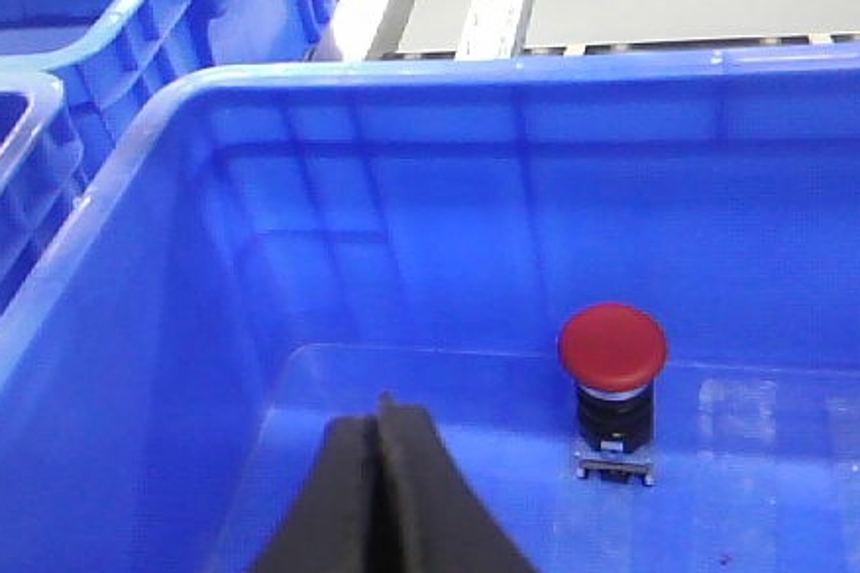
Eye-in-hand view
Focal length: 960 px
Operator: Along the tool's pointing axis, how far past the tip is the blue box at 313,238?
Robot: ~0.303m
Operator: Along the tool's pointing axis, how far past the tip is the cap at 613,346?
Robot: ~0.219m
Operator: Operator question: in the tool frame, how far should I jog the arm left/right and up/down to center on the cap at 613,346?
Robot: 0.088m right, then 0.097m down
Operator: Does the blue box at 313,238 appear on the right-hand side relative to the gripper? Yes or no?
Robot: no
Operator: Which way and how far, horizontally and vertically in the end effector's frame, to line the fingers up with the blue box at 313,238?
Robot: 0.027m left, then 0.087m down
